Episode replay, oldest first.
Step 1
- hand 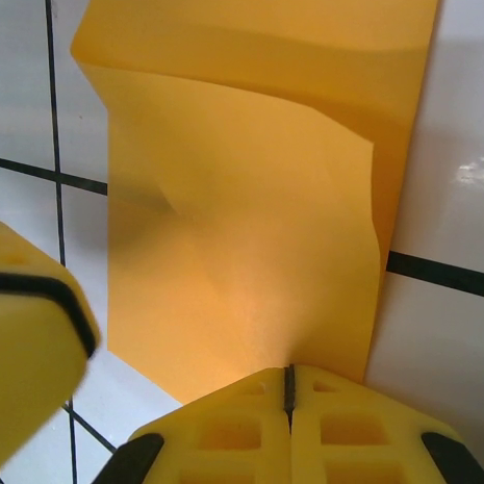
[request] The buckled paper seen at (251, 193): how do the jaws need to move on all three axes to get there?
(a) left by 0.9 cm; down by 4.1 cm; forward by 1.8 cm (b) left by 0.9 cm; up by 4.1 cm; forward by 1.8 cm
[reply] b
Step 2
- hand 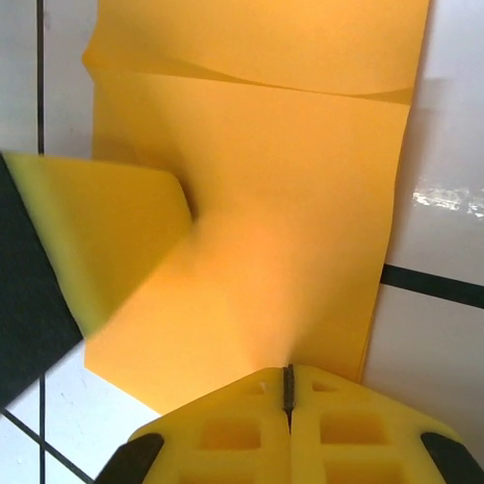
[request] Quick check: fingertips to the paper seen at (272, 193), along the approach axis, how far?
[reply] 1.9 cm.
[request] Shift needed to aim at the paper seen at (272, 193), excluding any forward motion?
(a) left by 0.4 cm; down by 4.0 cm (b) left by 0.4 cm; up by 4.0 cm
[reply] b
